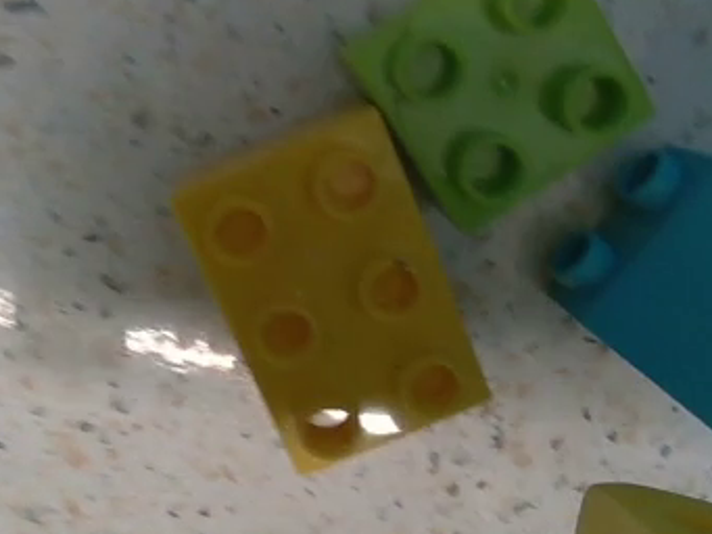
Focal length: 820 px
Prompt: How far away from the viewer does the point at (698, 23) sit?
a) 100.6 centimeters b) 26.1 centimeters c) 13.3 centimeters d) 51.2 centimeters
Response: c)

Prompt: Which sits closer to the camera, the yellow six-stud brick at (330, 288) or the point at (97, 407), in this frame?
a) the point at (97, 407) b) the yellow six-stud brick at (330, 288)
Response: b)

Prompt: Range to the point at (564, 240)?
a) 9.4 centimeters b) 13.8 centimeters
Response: b)

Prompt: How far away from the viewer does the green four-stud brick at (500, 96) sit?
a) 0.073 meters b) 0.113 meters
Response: b)

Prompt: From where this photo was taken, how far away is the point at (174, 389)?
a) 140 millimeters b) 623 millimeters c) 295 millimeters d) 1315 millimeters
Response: a)

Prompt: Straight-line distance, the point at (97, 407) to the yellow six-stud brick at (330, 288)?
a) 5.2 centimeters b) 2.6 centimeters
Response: a)

